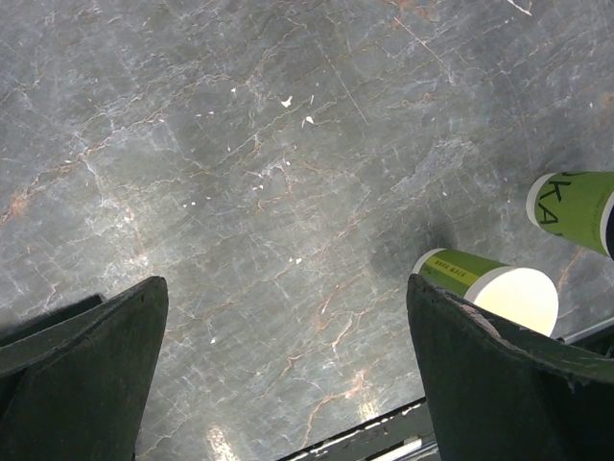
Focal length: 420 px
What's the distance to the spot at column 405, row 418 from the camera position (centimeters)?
It's 47.7 centimeters away.

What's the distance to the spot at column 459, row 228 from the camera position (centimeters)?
It's 43.8 centimeters away.

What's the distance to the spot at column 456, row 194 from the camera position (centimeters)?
It's 42.8 centimeters away.

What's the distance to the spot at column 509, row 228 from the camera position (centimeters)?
It's 45.7 centimeters away.

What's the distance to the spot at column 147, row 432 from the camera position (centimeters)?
It's 39.1 centimeters away.

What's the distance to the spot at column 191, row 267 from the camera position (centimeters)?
It's 36.7 centimeters away.

